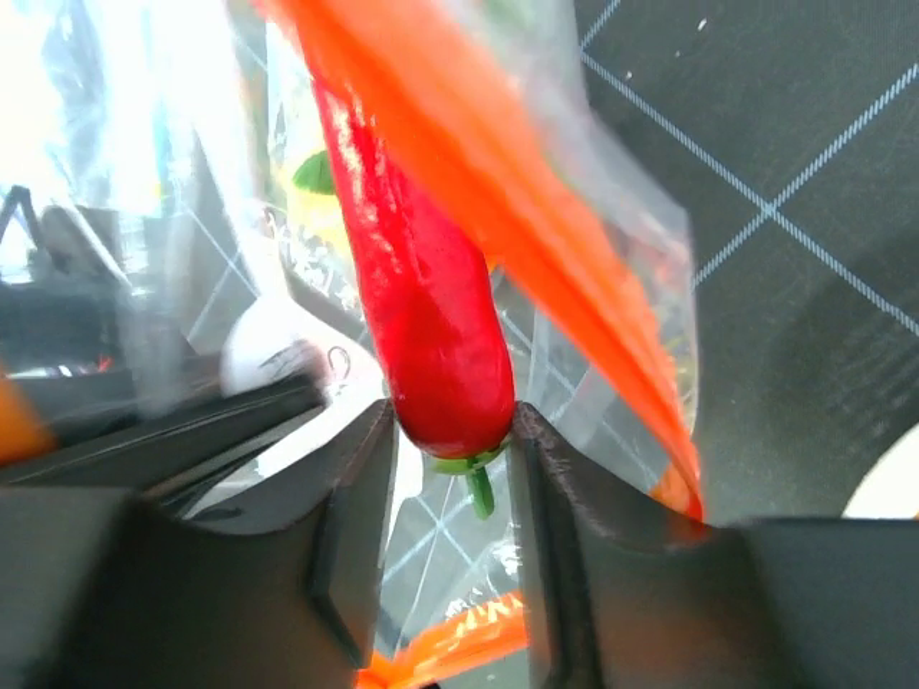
### Is the red chili located at (x=422, y=273) within a radius of 0.8 inches around the gripper fingertips?
Nope.

